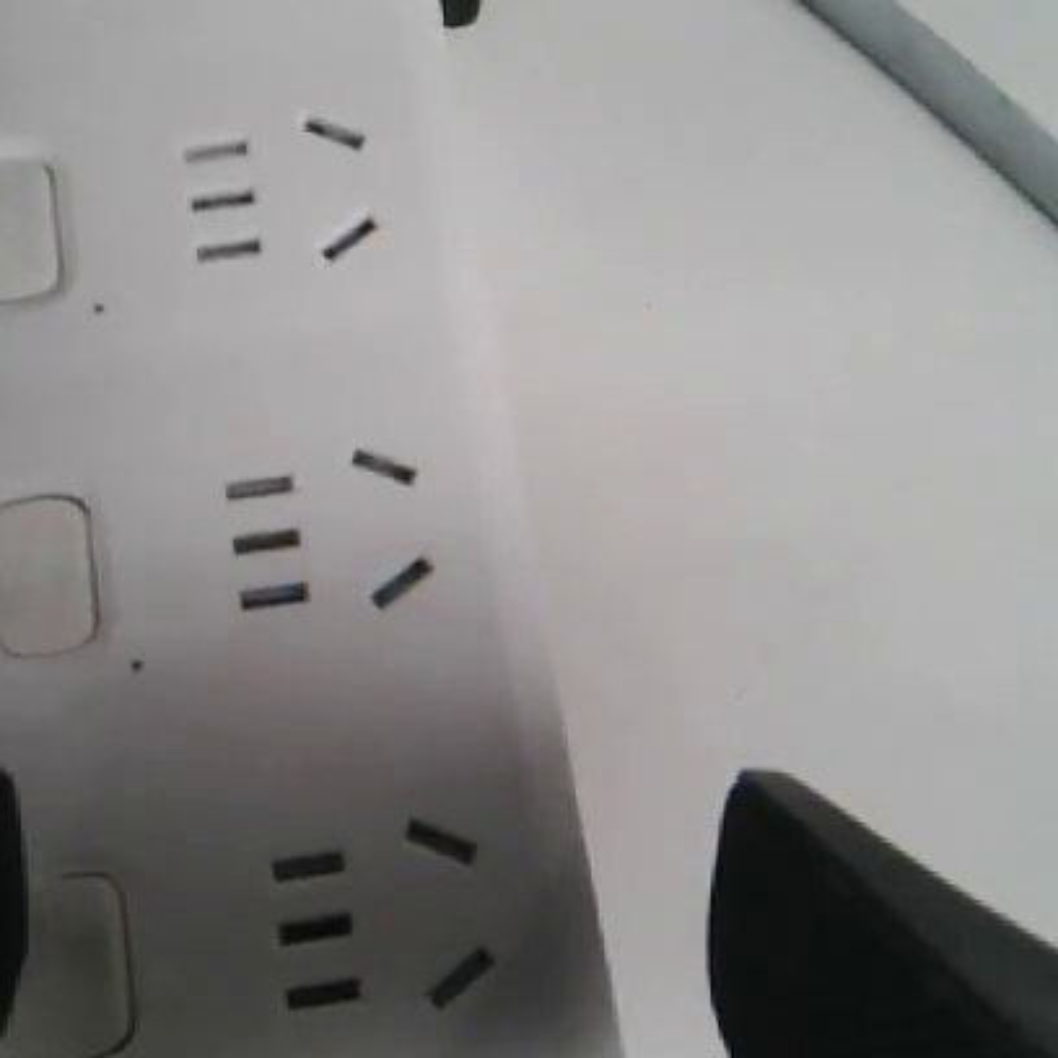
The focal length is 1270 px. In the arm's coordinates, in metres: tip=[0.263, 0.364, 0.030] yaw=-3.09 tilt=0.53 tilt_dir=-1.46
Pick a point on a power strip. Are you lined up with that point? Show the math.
Power strip: at (216, 584)
Where the gripper would land: (366, 918)
Error right in the image ~ -0.017 m
Error up in the image ~ 0.036 m
Image right, in the arm's axes = (cos(yaw), sin(yaw)) = (cos(-3.09), sin(-3.09)) = (-0.999, -0.052)
Image up, in the arm's axes = (-sin(yaw), cos(yaw)) = (0.052, -0.999)
Move = error right * image right + error up * image up = -0.017 * (-0.999, -0.052) + 0.036 * (0.052, -0.999) = (0.019, -0.035) m
New position = tip + move = (0.263, 0.364) + (0.019, -0.035) = (0.282, 0.329) m
Distance to move = sqrt(0.019**2 + (-0.035)**2) = 0.040 m
Lined up (within 0.02 m)? 0.040 >= 0.02, so no
